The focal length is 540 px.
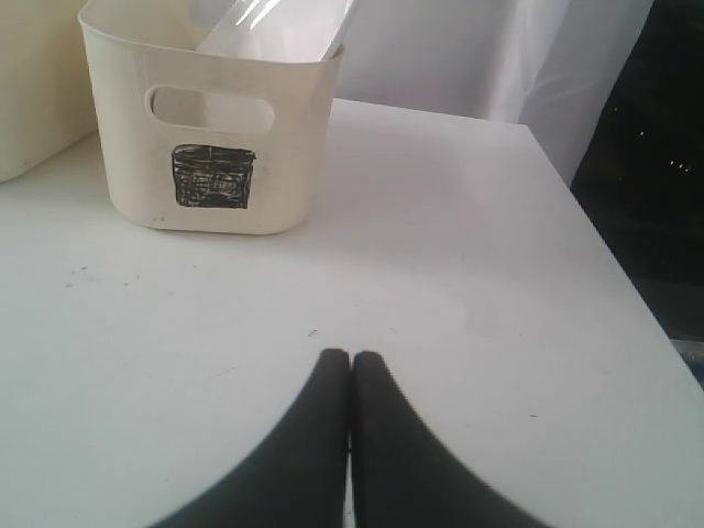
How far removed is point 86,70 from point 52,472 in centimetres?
35.4

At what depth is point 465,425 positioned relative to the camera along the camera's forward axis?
326mm

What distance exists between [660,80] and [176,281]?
4.037 ft

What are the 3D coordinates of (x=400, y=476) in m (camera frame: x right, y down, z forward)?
(0.006, 0.030, 0.070)

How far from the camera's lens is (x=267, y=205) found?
438 millimetres

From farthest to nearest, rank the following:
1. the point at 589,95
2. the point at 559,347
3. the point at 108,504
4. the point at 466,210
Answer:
the point at 589,95 → the point at 466,210 → the point at 559,347 → the point at 108,504

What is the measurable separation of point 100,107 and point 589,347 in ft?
1.251

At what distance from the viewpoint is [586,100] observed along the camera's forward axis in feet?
2.527

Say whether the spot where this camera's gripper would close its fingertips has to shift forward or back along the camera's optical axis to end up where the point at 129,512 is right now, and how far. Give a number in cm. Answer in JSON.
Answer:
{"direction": "forward", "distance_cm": 14.1}

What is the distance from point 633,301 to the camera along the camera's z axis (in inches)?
17.48

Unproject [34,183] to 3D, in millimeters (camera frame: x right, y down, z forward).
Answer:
(-278, -50, 482)

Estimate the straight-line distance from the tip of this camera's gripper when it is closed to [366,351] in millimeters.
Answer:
236

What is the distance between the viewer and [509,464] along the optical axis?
1.009 feet

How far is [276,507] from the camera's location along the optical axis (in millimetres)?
61

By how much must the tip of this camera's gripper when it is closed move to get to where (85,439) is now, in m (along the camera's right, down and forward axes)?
(-0.140, 0.074, 0.169)

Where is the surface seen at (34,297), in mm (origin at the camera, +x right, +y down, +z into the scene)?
(-213, 39, 369)

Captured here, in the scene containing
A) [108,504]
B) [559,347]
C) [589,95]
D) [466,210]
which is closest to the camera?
[108,504]

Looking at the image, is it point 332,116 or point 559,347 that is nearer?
point 559,347

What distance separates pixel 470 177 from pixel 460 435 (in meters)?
0.336

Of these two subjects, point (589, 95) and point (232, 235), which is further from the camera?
point (589, 95)

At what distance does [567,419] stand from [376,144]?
38.7 cm

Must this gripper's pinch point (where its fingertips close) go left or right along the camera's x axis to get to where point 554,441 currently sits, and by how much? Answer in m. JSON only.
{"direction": "right", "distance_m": 0.122}

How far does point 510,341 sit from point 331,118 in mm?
398

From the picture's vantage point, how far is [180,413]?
12.17 inches

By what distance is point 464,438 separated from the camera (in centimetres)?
31.8

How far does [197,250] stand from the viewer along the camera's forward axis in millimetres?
433

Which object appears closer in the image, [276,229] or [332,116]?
[276,229]
